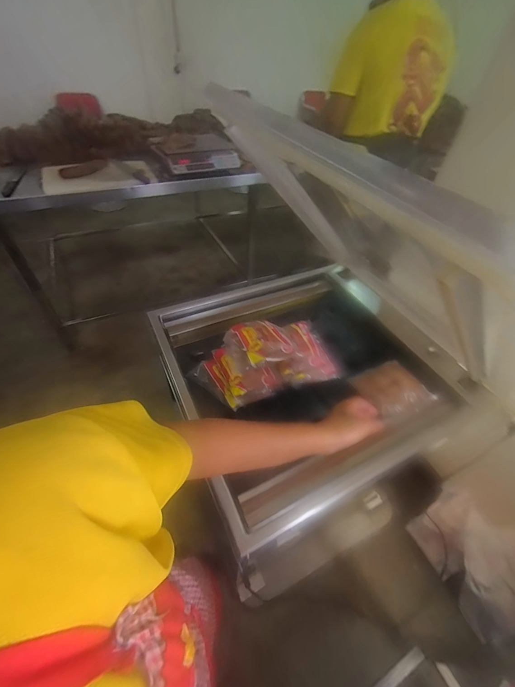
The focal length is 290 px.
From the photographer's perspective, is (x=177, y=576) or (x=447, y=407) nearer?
(x=177, y=576)

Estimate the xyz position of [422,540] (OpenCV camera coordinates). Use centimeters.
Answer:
(61.8, 73.9, 110.6)

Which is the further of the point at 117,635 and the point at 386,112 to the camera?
the point at 386,112

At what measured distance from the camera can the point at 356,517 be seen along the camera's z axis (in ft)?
3.66

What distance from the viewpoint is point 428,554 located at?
1.09 m

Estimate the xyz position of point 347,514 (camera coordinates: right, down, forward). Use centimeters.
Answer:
(34.1, 65.3, 112.2)

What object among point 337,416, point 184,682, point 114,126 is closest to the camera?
point 184,682

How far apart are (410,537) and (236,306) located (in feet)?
3.62

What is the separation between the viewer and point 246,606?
1016 millimetres

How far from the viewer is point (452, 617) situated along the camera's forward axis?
1.01 metres

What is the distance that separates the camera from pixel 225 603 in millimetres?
1033

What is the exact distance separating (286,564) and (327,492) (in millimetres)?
772

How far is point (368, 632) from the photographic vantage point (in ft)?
3.29

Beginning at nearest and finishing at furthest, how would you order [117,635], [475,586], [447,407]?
[117,635]
[447,407]
[475,586]

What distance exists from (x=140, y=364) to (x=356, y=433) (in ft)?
5.25

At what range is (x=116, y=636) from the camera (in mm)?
161

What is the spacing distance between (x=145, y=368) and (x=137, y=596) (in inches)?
67.25

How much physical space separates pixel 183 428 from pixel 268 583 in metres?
0.98

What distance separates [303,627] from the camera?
1037 mm

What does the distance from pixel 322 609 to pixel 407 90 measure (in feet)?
6.74

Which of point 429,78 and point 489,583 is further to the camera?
point 429,78

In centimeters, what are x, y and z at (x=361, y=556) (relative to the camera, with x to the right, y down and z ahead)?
(40.3, 82.6, 114.3)

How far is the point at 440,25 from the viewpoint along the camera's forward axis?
1207mm
